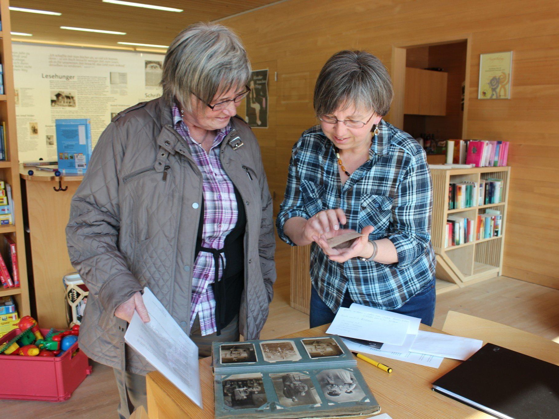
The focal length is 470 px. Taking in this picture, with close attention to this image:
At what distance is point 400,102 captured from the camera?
582 centimetres

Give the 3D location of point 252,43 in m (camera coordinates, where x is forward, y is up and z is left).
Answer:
(7.80, 2.78, 0.45)

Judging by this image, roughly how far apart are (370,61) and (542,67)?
3763 millimetres

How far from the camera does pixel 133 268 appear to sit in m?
1.40

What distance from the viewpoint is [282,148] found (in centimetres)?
741

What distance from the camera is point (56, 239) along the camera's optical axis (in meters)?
3.11

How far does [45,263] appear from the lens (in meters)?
3.11

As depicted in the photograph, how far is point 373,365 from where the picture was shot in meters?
1.24

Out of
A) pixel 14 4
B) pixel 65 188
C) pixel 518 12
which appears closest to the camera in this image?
pixel 65 188

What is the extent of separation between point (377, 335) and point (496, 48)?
426 cm

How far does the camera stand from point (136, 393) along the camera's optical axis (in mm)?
1493

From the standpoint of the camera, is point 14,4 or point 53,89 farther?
point 53,89

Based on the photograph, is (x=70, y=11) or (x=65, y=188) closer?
(x=65, y=188)

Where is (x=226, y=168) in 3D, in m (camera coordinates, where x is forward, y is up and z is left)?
(1.48, 0.13, 0.17)

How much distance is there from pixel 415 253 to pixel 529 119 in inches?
147

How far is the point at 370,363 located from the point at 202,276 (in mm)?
576

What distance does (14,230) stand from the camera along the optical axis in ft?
9.69

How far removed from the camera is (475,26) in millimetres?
4777

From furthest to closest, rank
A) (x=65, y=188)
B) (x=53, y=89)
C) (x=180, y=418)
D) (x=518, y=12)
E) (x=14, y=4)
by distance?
(x=53, y=89) > (x=14, y=4) > (x=518, y=12) > (x=65, y=188) > (x=180, y=418)

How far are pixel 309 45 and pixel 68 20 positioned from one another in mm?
4513

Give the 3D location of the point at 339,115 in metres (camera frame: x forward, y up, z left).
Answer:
(1.42, 0.29, -0.18)

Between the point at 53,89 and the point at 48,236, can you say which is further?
the point at 53,89

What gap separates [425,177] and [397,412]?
0.77 meters
